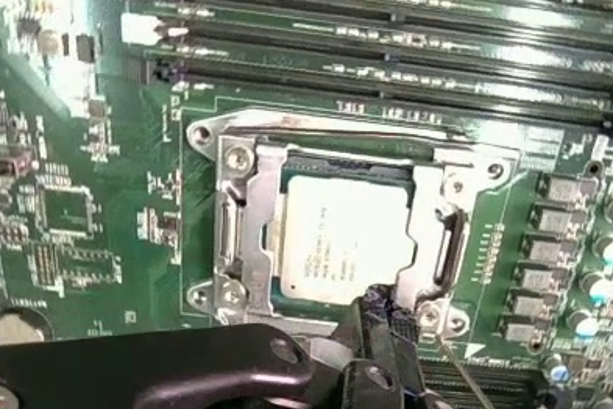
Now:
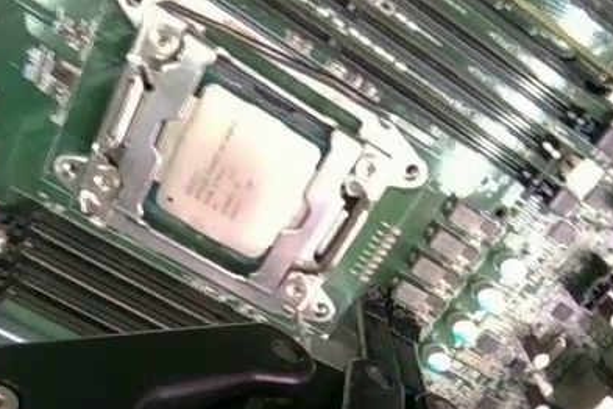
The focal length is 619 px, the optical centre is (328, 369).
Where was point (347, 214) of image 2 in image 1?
[450, 233]
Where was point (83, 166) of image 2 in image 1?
[210, 289]
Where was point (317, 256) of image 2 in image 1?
[437, 280]
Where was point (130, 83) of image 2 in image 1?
[225, 206]
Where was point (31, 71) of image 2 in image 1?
[142, 231]
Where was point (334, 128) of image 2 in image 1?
[412, 165]
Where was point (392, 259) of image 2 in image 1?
[506, 254]
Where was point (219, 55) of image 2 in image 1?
[289, 150]
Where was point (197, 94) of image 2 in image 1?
[283, 190]
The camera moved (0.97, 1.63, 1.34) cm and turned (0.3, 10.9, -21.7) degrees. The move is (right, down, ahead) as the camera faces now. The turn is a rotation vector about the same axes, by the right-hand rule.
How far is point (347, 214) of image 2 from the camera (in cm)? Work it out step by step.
Same point in image 1: (450, 233)
Lens distortion: small
With the camera's turn undone = (450, 233) rotated by (-0.3, -10.9, 21.7) degrees = (373, 271)
Shift in y = 271 − 214 = 57 px
Pixels from centre = 271 − 369 = -98 px
Depth = (focal length × move down − pixels from centre × move ahead) ÷ shift = (619 × 1.63 − (-98) × 1.34) ÷ 57 = (1008.97 − (-131.32)) ÷ 57 = 1140.29 ÷ 57 = 20.0 cm
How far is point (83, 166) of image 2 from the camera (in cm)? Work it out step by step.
Same point in image 1: (210, 289)
Lens distortion: small
With the camera's turn undone = (210, 289) rotated by (-0.3, -10.9, 21.7) degrees = (125, 226)
Shift in y = 226 − 166 = 60 px
Pixels from centre = 226 − 369 = -143 px
Depth = (focal length × move down − pixels from centre × move ahead) ÷ shift = (619 × 1.63 − (-143) × 1.34) ÷ 60 = (1008.97 − (-191.62)) ÷ 60 = 1200.59 ÷ 60 = 20.0 cm
